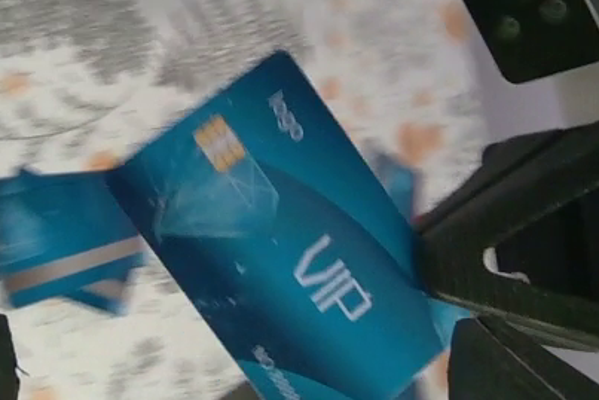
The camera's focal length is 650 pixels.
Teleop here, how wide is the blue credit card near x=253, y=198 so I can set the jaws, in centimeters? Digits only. 5.2
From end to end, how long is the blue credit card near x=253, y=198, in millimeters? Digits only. 82
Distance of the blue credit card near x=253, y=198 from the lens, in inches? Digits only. 5.9
